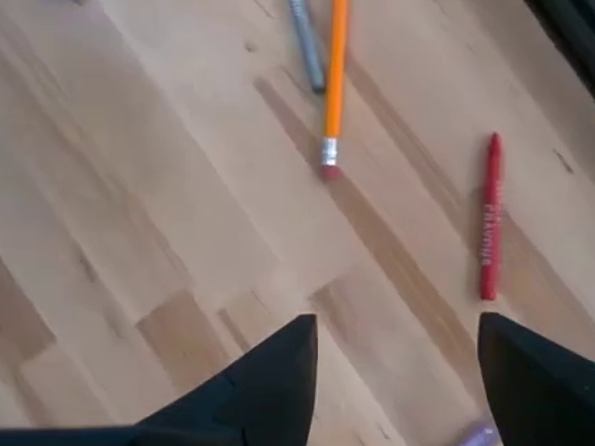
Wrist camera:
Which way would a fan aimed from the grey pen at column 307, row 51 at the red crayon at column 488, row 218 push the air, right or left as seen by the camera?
right

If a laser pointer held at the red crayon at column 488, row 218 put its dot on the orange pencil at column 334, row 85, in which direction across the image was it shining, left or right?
left

